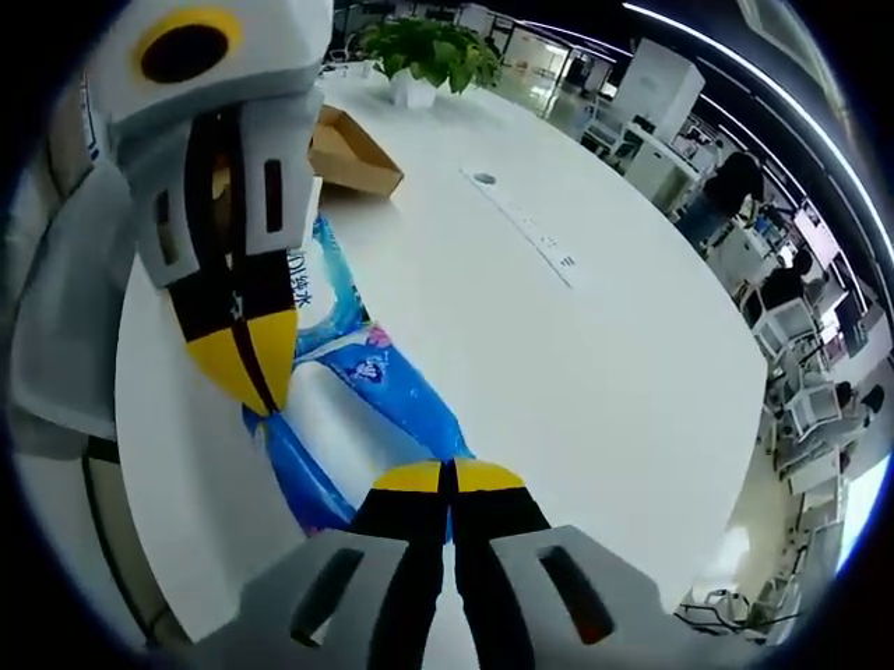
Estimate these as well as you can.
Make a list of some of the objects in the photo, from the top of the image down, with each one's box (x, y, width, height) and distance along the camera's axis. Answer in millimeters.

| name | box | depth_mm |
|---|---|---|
| white chair | [582, 100, 42, 55] | 2236 |
| cardboard box | [309, 105, 95, 92] | 393 |
| white power strip | [461, 169, 126, 121] | 378 |
| blue wet wipes pack | [243, 216, 231, 319] | 128 |

